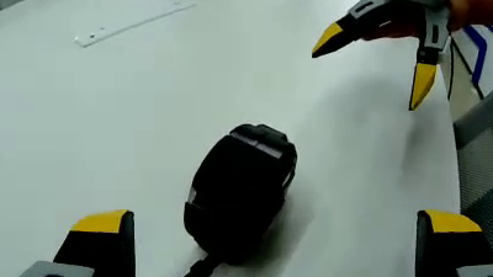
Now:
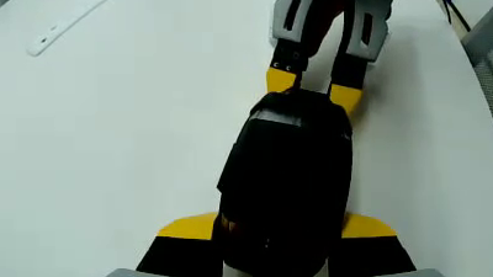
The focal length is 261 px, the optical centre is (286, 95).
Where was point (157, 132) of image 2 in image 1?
[170, 136]
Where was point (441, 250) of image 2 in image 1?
out of view
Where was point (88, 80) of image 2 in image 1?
[125, 82]
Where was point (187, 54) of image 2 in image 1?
[210, 86]
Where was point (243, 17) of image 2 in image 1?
[264, 67]
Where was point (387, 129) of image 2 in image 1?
[352, 182]
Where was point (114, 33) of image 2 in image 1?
[155, 51]
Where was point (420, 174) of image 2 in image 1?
[369, 223]
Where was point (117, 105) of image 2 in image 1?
[145, 108]
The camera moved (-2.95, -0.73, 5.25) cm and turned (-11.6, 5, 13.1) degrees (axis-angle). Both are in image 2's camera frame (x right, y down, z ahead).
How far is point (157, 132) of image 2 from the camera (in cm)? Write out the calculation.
Match in image 1: (170, 136)
Lens distortion: too large to triangulate
Depth by eye: about 18.6 cm
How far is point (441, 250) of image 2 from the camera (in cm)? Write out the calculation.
Match in image 1: out of view, so can't triangulate
Depth by eye: about 13.2 cm
